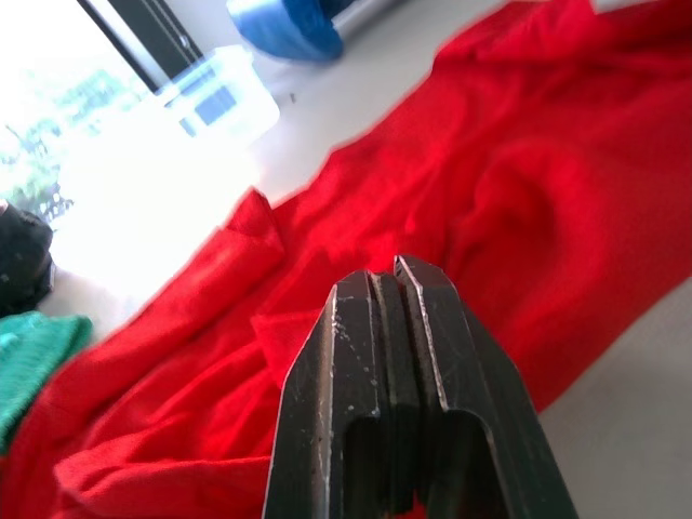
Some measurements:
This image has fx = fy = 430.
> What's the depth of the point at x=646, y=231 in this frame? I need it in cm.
10.5
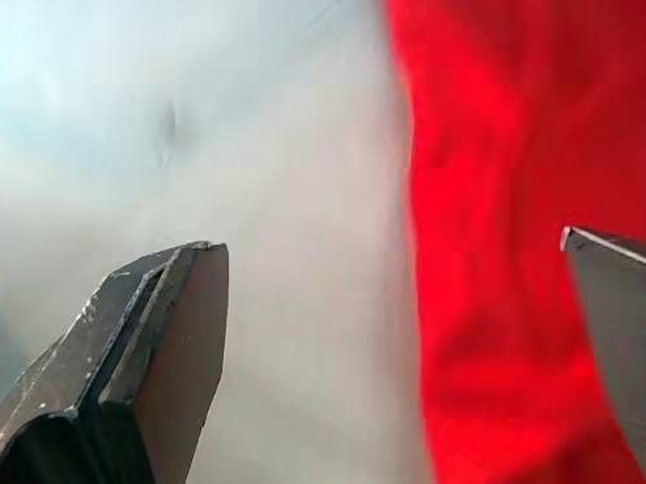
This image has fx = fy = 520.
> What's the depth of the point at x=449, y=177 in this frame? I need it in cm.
18.2
